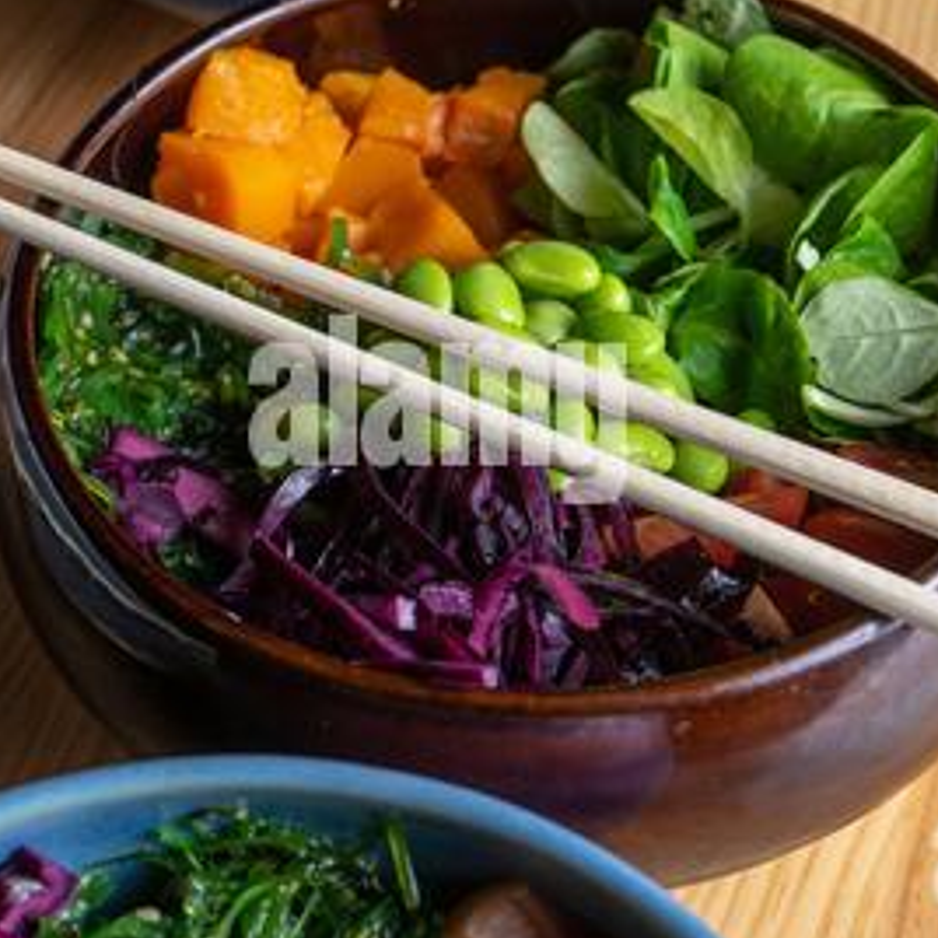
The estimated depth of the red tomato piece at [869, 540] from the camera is 0.62 m.
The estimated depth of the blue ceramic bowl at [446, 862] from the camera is 0.58 m.
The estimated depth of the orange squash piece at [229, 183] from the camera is 0.68 m.
